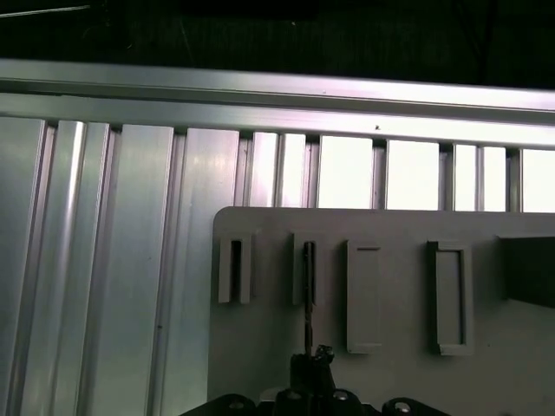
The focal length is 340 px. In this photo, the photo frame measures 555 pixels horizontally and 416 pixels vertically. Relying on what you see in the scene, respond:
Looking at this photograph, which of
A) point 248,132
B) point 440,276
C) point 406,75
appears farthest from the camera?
point 406,75

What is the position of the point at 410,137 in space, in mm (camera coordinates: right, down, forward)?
(79, -44, 202)

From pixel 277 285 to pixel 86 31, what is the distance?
1192 mm

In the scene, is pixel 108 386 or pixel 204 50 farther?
pixel 204 50

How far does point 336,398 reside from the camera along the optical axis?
11.3cm

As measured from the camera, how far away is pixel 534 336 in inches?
7.41

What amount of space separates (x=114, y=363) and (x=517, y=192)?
253 millimetres

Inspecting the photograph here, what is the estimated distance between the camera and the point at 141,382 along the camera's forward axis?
7.50 inches

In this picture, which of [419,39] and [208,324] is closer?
[208,324]

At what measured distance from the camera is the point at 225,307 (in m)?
0.189

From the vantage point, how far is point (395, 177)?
0.656ft

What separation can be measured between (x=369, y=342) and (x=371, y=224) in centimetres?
6.3

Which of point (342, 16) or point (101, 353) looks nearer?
point (101, 353)

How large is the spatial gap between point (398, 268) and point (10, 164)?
23.1 centimetres

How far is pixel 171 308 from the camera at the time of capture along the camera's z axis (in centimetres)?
19.3

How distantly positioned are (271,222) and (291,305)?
0.154ft

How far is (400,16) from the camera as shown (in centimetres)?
103.6

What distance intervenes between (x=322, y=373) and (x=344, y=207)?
0.096 m

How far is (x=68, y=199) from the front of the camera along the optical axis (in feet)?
0.646

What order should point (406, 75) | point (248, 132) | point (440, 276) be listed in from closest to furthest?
point (440, 276) → point (248, 132) → point (406, 75)

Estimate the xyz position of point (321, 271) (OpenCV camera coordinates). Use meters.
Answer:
(0.022, 0.030, 0.172)

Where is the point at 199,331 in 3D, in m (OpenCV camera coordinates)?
(-0.044, 0.067, 0.192)

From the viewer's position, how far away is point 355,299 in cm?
18.0
